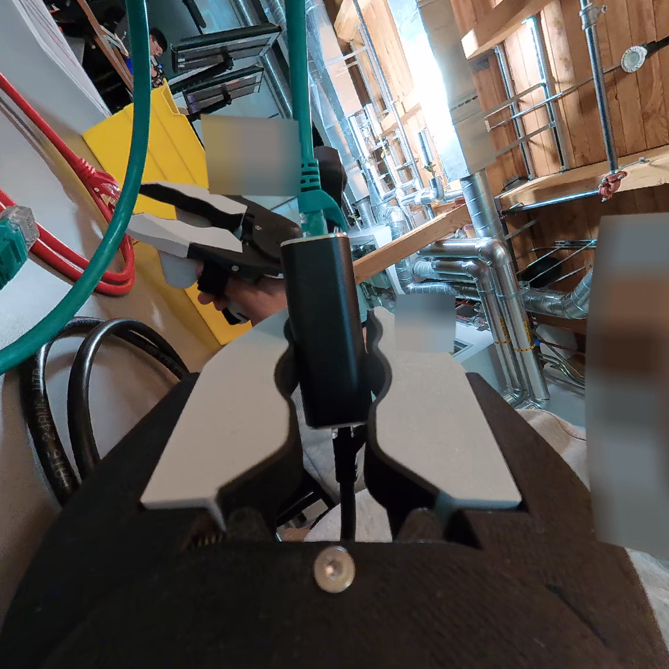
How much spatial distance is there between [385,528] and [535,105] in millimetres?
3373

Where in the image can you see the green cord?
[300,102]

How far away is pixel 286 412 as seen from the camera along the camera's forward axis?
8.1 cm

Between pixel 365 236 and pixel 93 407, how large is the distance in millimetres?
4913

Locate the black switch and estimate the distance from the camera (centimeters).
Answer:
(324, 324), 10.4 centimeters

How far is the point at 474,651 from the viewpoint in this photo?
0.04 meters

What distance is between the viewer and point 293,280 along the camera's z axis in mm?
104

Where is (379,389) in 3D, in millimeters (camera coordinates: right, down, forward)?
(14, 16, 102)

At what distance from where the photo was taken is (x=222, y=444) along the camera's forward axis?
0.07 m

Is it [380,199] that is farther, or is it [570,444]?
[380,199]

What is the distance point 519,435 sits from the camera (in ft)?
0.24

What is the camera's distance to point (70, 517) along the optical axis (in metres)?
0.06

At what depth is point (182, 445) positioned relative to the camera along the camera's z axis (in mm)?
74

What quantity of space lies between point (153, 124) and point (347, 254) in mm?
375

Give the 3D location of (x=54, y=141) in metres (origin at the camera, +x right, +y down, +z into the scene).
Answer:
(-0.196, -0.136, 0.246)

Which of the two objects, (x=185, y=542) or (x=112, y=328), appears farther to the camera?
(x=112, y=328)

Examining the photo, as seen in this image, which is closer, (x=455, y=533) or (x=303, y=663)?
(x=303, y=663)

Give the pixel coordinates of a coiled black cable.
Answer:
(63, 391)

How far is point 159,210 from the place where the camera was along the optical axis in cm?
39.0

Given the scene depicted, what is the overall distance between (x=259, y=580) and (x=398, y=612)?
0.02 meters
